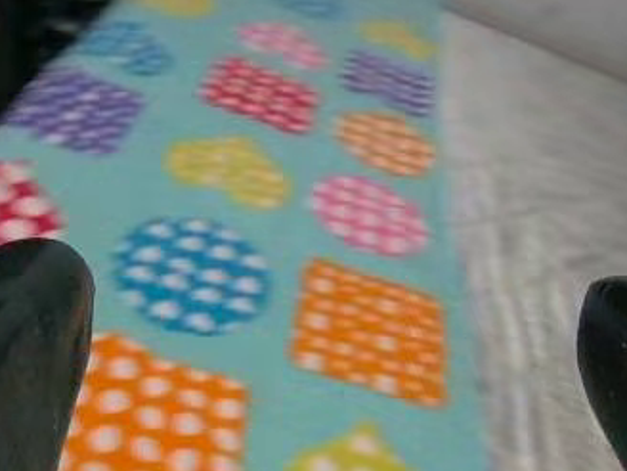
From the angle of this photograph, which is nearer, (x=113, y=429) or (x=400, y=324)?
(x=113, y=429)

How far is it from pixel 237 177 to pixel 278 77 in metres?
0.23

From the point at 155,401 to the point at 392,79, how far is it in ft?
2.20

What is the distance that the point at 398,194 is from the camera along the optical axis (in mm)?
840

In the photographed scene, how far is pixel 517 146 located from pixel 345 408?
594mm

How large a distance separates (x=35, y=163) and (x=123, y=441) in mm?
288

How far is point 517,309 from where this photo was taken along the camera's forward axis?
2.500 ft

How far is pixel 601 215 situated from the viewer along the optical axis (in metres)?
0.98

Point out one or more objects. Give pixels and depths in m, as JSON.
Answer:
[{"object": "blanket", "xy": [247, 169], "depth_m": 0.776}]

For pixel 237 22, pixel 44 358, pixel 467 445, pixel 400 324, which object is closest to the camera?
pixel 44 358

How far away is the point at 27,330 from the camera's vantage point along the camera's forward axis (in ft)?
0.25

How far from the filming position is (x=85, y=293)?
0.322 feet

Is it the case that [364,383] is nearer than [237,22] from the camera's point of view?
Yes

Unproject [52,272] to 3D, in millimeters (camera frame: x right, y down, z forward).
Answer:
(-30, 4, 89)

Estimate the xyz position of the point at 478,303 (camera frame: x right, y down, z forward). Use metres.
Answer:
(0.157, 0.065, 0.745)

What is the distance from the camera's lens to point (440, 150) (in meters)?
0.96

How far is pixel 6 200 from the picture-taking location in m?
0.62

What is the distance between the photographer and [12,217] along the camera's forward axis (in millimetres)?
607
